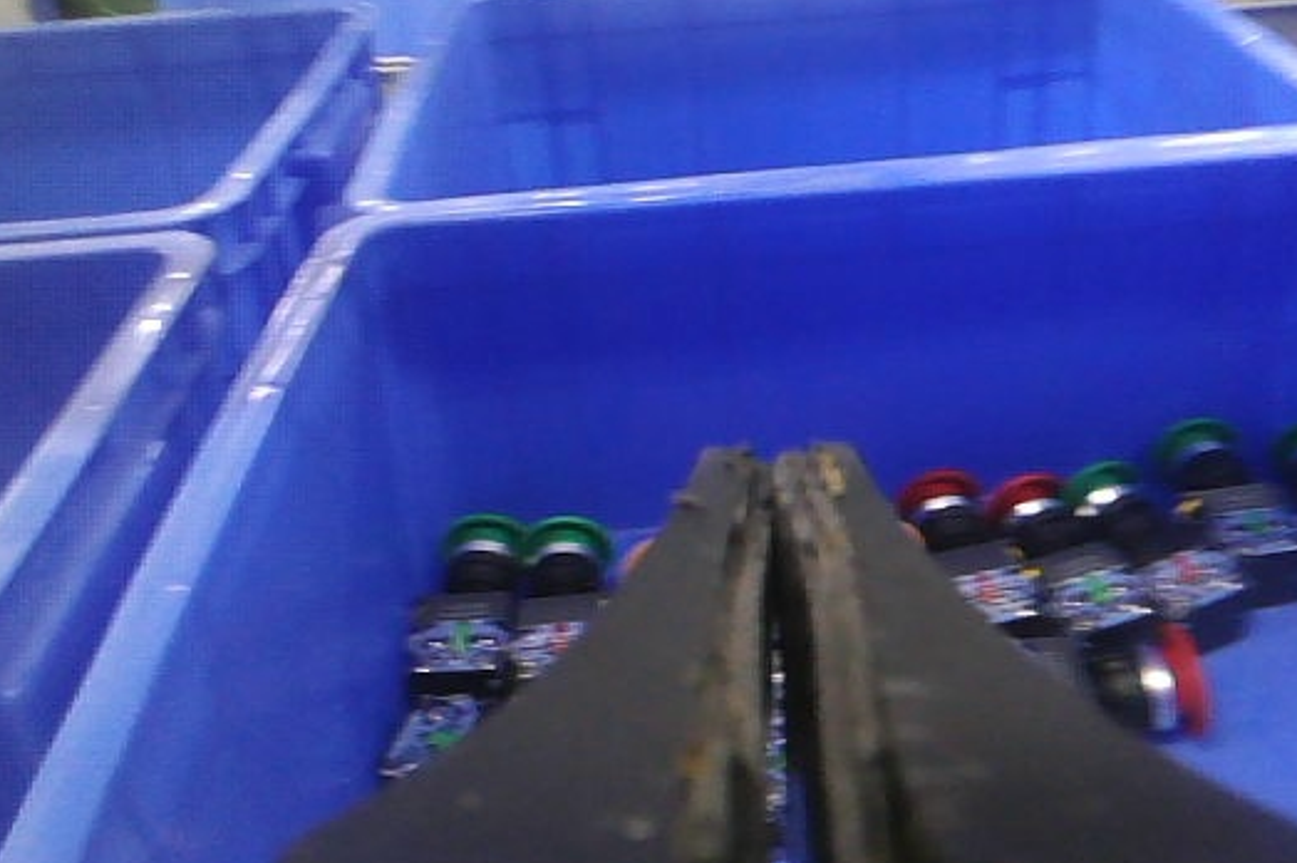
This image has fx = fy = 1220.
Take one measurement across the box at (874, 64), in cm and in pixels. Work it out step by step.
Real size ≈ 41.5 cm
Endpoints: (390, 104), (1265, 32)
Size in the image = √((1265 - 390)² + (104 - 32)²) = 878 px
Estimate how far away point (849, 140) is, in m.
0.774
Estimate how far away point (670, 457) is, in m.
0.496
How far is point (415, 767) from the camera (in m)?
0.391
